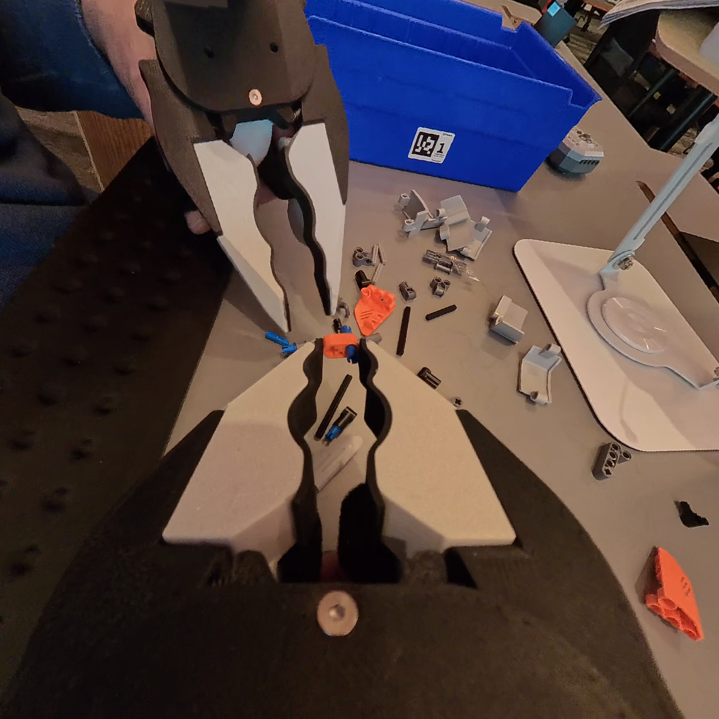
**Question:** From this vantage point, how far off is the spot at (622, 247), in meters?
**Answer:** 0.347

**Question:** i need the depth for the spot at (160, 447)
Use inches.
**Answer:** 6.4

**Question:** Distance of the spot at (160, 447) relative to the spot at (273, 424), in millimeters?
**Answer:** 111

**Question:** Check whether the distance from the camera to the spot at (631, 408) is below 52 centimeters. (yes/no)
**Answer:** yes

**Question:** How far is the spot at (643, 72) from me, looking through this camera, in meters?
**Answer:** 2.146

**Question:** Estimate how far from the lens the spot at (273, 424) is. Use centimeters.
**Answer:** 8.7

